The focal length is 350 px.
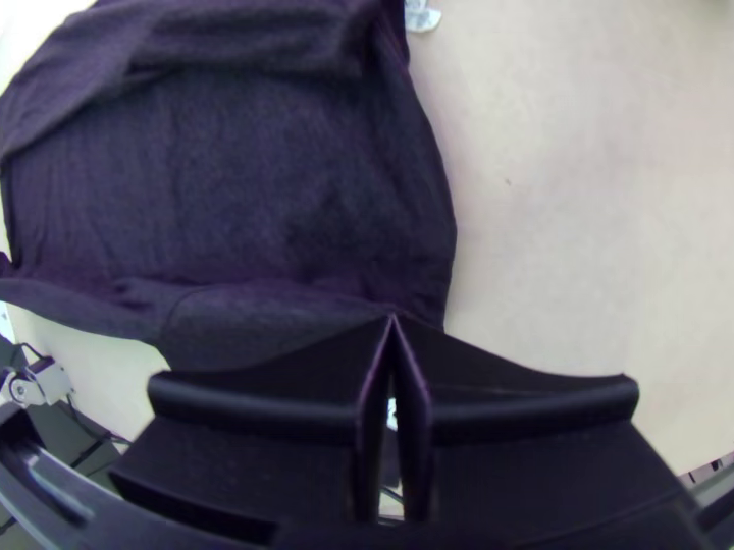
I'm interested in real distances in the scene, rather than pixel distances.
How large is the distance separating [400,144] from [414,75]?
0.039m

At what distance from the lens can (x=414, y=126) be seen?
6.06 inches

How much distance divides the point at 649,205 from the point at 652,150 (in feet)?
0.102

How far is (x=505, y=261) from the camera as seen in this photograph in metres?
0.176

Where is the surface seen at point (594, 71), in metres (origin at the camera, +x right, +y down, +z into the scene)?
(0.117, -0.102, 0.129)

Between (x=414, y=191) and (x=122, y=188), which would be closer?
(x=414, y=191)

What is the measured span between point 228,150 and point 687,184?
0.275 meters

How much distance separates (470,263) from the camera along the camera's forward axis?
18.1 cm

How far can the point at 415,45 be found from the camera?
0.150 m

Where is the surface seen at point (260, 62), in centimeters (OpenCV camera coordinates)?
(-5.9, -11.0, 15.5)

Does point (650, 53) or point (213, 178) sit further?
point (213, 178)

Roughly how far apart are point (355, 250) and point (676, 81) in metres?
0.212

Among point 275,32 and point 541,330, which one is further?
point 541,330

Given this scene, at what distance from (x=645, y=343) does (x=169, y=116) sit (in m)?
0.351

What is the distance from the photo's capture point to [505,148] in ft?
0.514

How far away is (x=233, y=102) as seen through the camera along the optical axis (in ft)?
0.587

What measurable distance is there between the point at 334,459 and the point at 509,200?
15.9 centimetres

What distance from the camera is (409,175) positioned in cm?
16.2

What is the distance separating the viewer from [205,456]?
36 millimetres

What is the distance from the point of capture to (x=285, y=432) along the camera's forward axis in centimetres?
4.0

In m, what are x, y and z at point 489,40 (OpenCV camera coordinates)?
(0.061, -0.117, 0.139)
